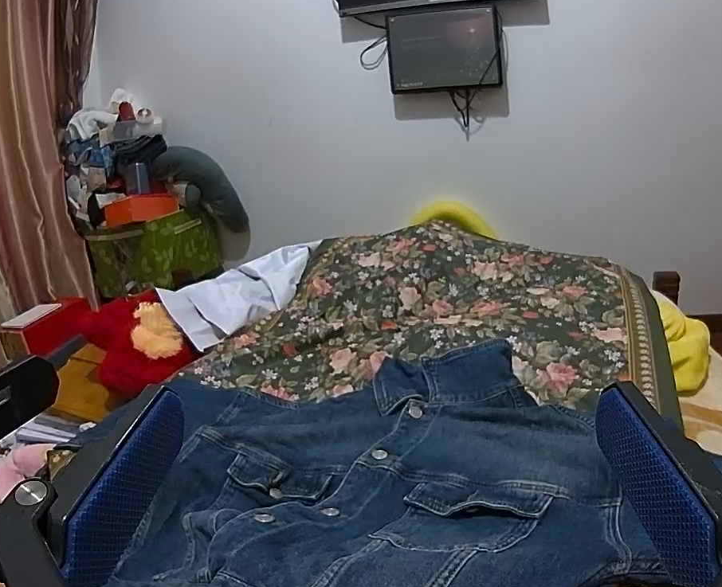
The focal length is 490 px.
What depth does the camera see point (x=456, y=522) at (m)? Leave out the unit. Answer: 0.40
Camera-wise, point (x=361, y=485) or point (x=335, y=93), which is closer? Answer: point (x=361, y=485)
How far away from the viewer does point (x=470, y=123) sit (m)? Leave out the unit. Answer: 1.67
